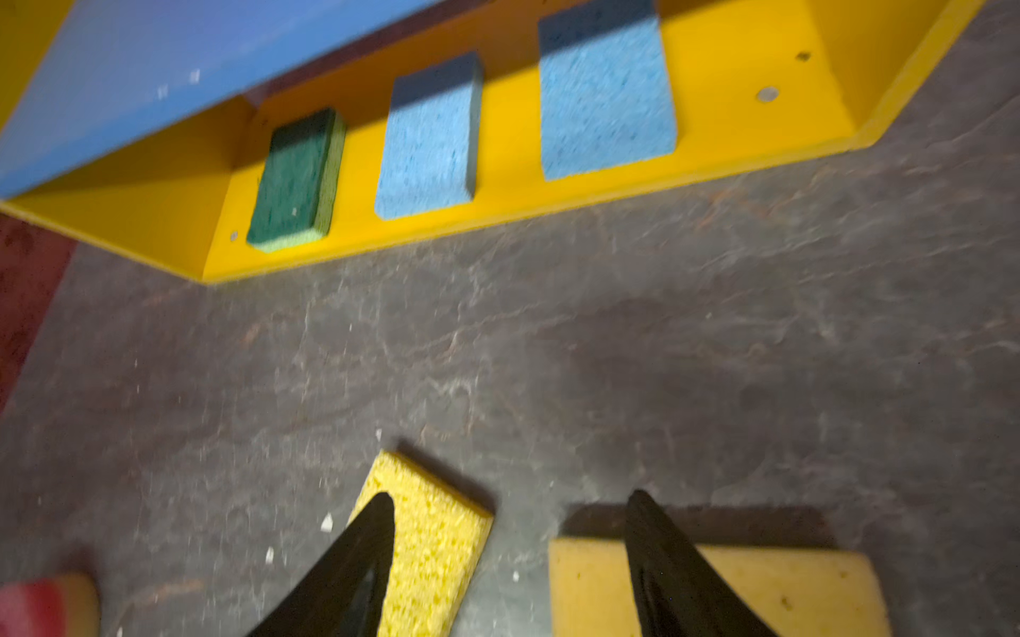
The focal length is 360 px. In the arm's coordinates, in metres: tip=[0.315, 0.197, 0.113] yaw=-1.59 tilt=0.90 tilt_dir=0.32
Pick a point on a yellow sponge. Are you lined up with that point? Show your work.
Yellow sponge: pixel (436, 540)
Going straight down, the gripper lands at: (576, 485)
Gap right in the picture ~ -0.070 m
Gap up in the picture ~ -0.024 m
Picture right, in the arm's axes = (cos(yaw), sin(yaw)) = (cos(-1.59), sin(-1.59)) = (-0.019, -1.000)
Picture up, in the arm's axes = (-sin(yaw), cos(yaw)) = (1.000, -0.019)
Move = gap right * picture right + gap up * picture up = -0.070 * (-0.019, -1.000) + (-0.024) * (1.000, -0.019) = (-0.023, 0.070) m
Target = tip + move = (0.315, 0.197) + (-0.023, 0.070) = (0.292, 0.267) m
Distance to move = sqrt((-0.023)**2 + 0.070**2) = 0.074 m
Lined up (within 0.02 m)? 0.074 >= 0.02, so no
